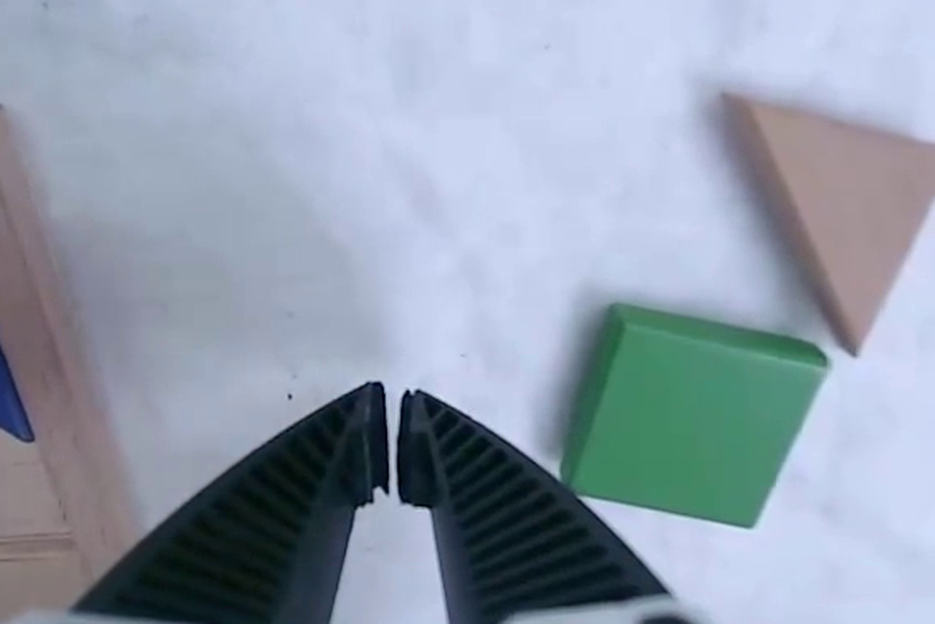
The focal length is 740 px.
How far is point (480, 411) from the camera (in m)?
0.138
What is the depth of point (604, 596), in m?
0.081
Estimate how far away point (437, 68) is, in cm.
11.4
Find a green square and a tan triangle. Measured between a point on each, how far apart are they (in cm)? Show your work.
Green square: pixel (690, 412), depth ≈ 12.6 cm
Tan triangle: pixel (844, 202), depth ≈ 11.4 cm
Gap across the image ≈ 3.9 cm
Depth gap = 12.6 - 11.4 = 1.2 cm
Distance = sqrt(gap across the image^2 + depth gap^2) = sqrt(3.9^2 + 1.2^2) = 4.1 cm
